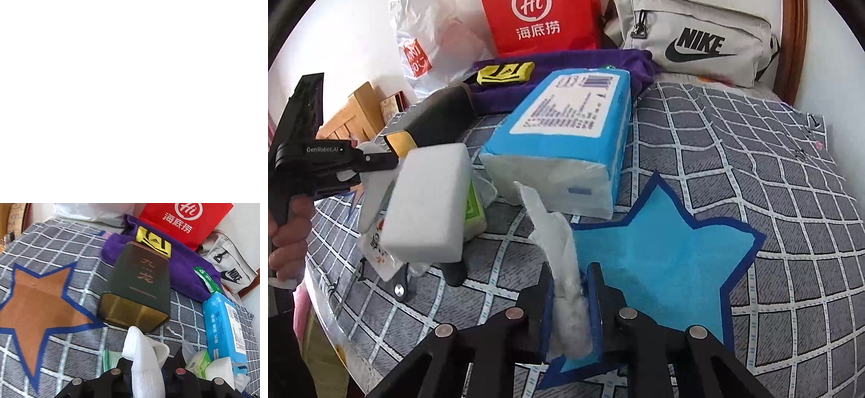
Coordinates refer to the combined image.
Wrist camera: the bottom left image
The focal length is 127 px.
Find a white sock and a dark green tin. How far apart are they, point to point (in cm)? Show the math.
White sock: pixel (144, 370), depth ≈ 6.9 cm
Dark green tin: pixel (138, 287), depth ≈ 13.3 cm
Offset across the image ≈ 6.2 cm
Depth offset = 13.3 - 6.9 = 6.4 cm
Total distance = √(offset across the image² + depth offset²) = √(6.2² + 6.4²) = 8.9 cm
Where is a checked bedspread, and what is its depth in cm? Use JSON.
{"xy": [71, 349], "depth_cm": 12.4}
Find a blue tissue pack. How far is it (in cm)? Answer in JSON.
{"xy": [224, 328], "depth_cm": 20.6}
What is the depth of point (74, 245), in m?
0.198
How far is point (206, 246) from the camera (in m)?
0.386
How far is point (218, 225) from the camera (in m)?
0.377
